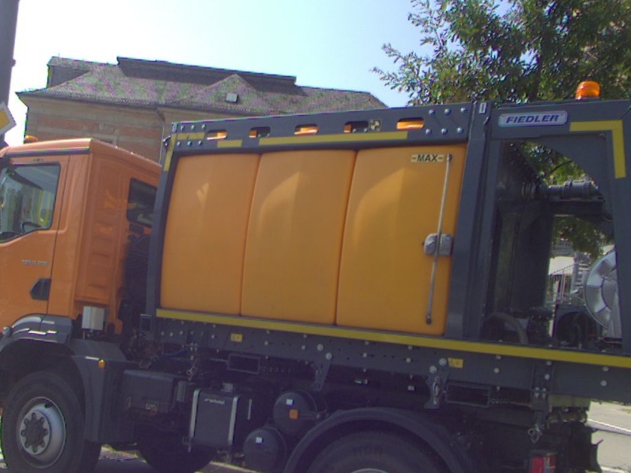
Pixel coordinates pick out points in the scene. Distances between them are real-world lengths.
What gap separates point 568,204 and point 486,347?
8.26 feet

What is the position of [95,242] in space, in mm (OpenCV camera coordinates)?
(-1909, 38, 6284)

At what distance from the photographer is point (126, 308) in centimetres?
748

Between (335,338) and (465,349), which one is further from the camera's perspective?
(335,338)

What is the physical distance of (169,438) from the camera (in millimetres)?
6499

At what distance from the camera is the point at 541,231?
22.0 feet

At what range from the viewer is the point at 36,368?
6.66m

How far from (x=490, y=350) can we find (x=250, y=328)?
1709 mm

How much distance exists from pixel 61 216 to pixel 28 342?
3.72 ft

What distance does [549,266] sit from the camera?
663 centimetres

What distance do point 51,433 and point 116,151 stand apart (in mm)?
2467

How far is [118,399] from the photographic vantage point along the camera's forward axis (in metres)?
5.73

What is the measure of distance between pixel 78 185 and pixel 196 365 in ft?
7.09

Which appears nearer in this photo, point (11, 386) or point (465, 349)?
point (465, 349)

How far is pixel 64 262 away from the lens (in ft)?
20.2

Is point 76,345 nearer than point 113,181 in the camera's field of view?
Yes

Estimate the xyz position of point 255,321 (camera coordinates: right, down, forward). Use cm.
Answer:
(-43, 57, 518)

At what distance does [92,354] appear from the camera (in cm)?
578

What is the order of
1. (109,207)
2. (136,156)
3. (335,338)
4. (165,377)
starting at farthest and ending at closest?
(136,156)
(109,207)
(165,377)
(335,338)

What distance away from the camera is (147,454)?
7744 mm

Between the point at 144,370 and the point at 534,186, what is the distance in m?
3.53

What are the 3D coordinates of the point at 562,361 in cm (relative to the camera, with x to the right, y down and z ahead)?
(136, 68, 433)

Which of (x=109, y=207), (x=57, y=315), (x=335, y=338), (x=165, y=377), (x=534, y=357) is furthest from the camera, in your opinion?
(x=109, y=207)
